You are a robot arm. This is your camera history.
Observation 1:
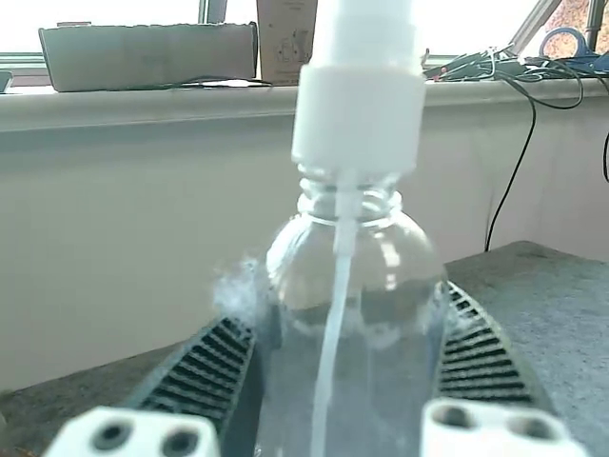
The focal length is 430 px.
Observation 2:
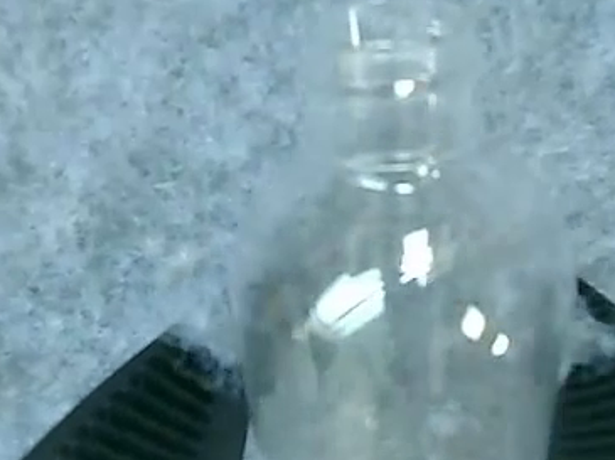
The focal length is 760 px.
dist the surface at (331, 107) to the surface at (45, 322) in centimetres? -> 6.2 cm
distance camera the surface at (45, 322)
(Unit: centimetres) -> 12.7 cm
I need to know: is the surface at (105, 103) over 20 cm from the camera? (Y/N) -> N
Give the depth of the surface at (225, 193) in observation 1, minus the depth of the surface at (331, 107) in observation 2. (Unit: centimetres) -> 38.0 cm
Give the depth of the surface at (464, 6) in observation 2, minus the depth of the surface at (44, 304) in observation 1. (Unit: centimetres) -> -31.5 cm
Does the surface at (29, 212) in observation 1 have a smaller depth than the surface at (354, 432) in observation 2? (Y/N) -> N
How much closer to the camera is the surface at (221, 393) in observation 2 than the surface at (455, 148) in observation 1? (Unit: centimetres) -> 53.2 cm
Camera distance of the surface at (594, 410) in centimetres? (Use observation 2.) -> 9.5 cm
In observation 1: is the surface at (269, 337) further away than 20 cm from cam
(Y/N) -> N
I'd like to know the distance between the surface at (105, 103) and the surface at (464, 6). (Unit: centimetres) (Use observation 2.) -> 5.0 cm
